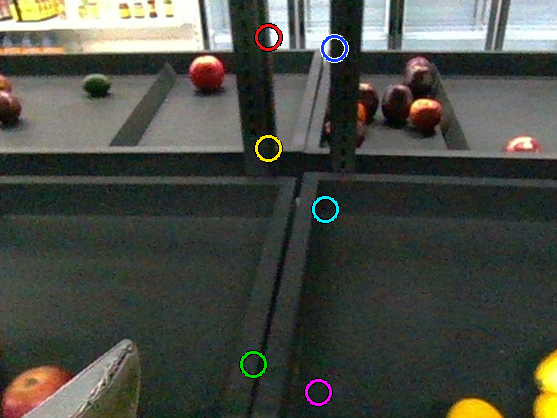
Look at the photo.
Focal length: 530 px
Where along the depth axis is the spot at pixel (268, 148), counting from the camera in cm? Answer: 85.3
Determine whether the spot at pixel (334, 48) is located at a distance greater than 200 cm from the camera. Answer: Nope.
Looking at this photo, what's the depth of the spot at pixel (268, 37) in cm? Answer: 79.8
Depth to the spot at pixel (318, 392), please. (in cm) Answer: 57.9
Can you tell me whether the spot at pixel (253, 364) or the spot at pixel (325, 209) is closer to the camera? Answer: spot at pixel (253, 364)
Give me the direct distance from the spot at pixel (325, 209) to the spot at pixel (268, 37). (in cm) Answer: 28.7
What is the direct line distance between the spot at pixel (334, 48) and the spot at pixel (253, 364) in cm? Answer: 48.8
